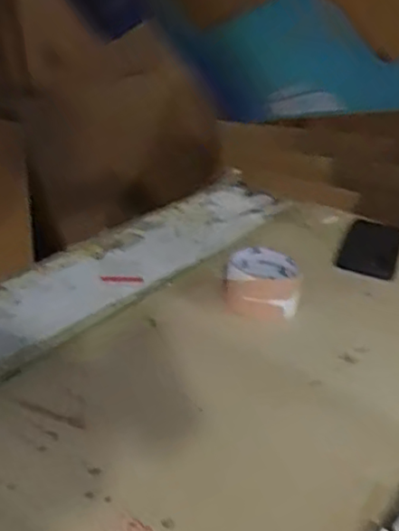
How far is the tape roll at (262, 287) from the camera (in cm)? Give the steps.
Opposite edges: (224, 283), (301, 283)
Real size ≈ 8.8 cm
Apparent size = 301 - 224 = 77 px
Focal length ≈ 640 px
Depth = focal length * real size / apparent size = 640 * 8.8 / 77 = 73.1 cm
